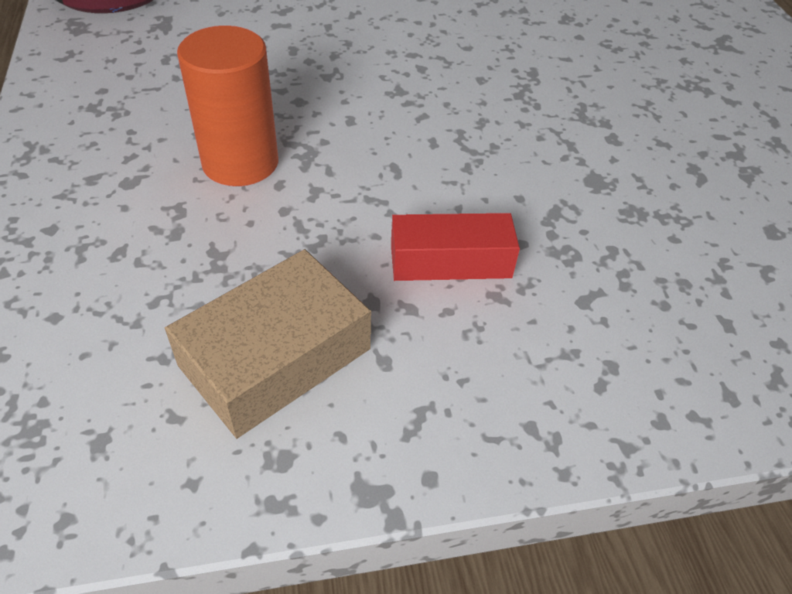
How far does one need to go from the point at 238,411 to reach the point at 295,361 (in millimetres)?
26

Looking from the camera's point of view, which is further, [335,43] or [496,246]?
[335,43]

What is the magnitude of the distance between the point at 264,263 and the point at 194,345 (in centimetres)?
7.2

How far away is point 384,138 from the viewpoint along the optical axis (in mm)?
375

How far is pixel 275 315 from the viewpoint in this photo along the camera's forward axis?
26.1 cm

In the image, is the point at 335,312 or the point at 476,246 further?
the point at 476,246

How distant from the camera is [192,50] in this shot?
0.305 meters

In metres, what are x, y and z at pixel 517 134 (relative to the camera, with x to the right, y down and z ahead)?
(0.066, -0.089, 0.382)

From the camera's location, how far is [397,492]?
246 mm

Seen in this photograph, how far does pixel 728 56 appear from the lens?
44.3 cm

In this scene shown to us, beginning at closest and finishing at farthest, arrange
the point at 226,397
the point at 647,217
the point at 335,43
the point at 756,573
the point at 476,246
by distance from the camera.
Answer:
the point at 226,397 → the point at 476,246 → the point at 647,217 → the point at 335,43 → the point at 756,573

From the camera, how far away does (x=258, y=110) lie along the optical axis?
1.047 feet

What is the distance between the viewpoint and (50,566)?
0.739 ft

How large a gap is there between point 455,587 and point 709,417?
0.703m

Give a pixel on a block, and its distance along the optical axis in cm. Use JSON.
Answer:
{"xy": [453, 246], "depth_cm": 29.7}

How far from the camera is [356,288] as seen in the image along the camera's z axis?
12.05 inches

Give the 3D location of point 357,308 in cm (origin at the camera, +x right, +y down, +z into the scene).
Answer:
(-1.4, 0.4, 26.5)

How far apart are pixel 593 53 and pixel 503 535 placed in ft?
1.030
